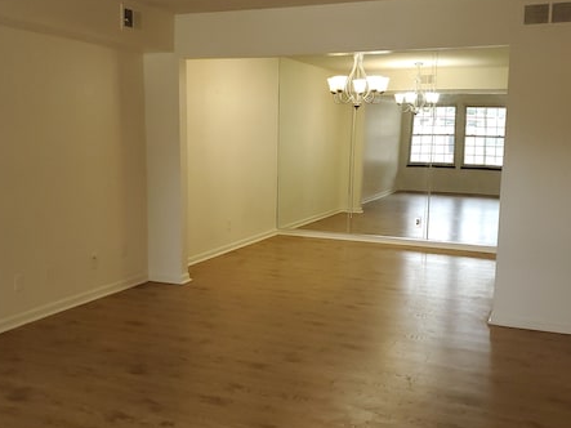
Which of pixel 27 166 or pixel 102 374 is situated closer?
pixel 102 374

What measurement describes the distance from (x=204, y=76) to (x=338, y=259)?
2.57 metres

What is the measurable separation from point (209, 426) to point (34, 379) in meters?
1.19

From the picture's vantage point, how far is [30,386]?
3.34m

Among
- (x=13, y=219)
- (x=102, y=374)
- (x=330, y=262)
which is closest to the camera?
(x=102, y=374)

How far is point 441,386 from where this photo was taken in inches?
137

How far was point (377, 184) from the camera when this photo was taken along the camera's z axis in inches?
340

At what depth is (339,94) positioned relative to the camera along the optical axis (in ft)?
27.9

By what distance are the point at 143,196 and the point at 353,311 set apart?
2.28m

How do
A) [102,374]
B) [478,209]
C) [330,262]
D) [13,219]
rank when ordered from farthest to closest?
[478,209]
[330,262]
[13,219]
[102,374]

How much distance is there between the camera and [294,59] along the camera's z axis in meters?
8.40

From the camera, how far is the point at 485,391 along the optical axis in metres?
3.43

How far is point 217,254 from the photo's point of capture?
7039 mm

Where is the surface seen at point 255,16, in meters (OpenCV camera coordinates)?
(-0.26, -1.72, 5.18)

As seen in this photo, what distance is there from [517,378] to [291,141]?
5.50m

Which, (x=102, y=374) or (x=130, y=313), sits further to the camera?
(x=130, y=313)

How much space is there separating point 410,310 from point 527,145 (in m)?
1.60

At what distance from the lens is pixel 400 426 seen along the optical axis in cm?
299

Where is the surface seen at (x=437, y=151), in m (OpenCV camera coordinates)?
(2.03, -0.84, 8.05)

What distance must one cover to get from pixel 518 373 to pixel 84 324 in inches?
120

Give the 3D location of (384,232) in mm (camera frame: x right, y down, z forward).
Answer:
(1353, 255, 8198)

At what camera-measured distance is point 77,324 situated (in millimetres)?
4459

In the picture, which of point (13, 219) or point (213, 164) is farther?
point (213, 164)
